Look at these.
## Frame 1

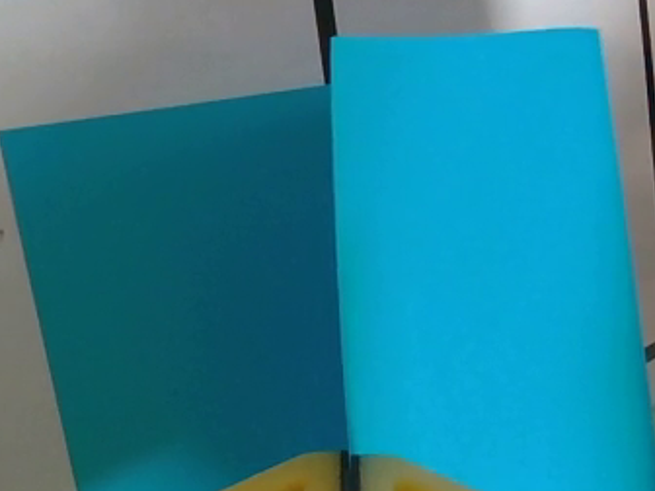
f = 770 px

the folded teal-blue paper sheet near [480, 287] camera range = 0.112 meters.
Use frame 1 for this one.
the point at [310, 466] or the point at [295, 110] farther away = The point at [295, 110].
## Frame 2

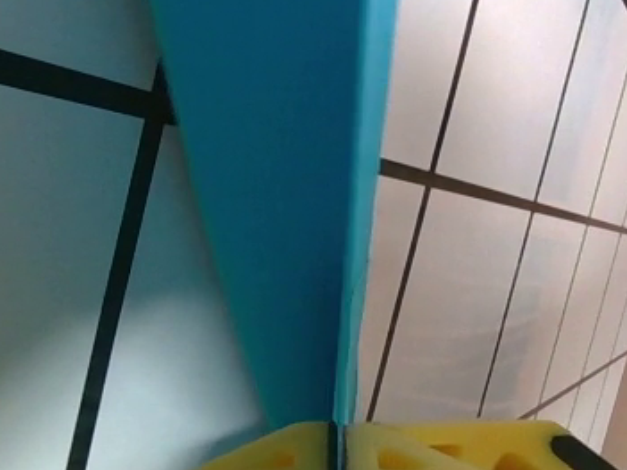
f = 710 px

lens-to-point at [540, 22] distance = 0.227 meters.
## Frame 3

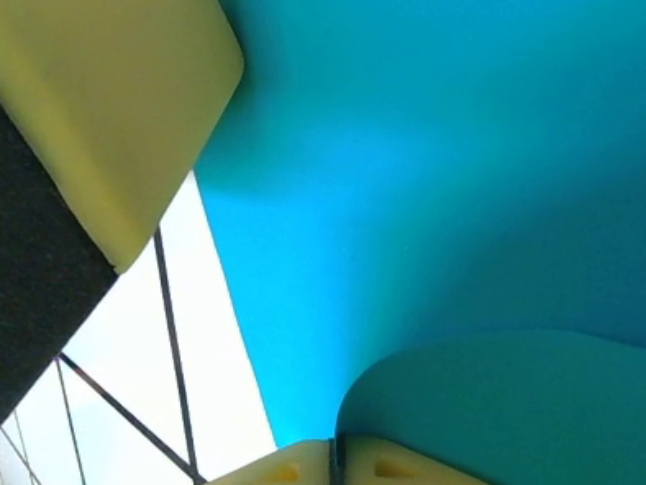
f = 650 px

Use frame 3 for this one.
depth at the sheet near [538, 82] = 0.061 meters.
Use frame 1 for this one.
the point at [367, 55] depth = 0.107 meters.
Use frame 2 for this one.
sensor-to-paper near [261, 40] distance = 0.086 meters.
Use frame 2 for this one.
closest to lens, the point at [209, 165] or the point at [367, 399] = The point at [209, 165].
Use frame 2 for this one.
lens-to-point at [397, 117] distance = 0.164 meters.
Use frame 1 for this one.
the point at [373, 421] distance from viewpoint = 0.104 meters.
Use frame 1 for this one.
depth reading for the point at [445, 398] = 0.108 meters.
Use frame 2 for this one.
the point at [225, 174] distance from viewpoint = 0.098 meters.
